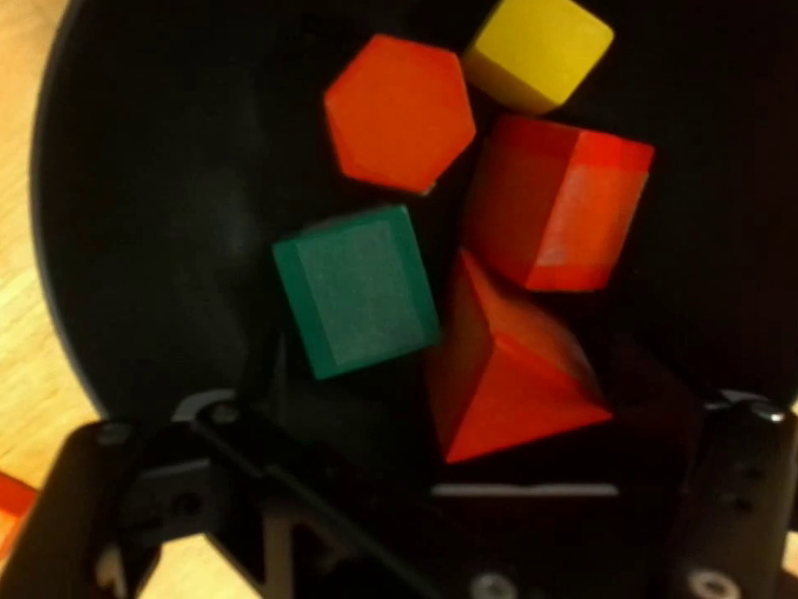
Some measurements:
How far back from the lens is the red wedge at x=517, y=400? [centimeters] approx. 14.7 cm
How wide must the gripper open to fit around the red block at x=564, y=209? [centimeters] approx. 4.4 cm
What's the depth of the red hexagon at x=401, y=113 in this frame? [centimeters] approx. 14.9 cm
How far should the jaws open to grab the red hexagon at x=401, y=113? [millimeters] approx. 38 mm
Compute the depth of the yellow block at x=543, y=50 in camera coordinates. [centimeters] approx. 15.0 cm
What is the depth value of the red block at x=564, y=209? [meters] approx. 0.146 m
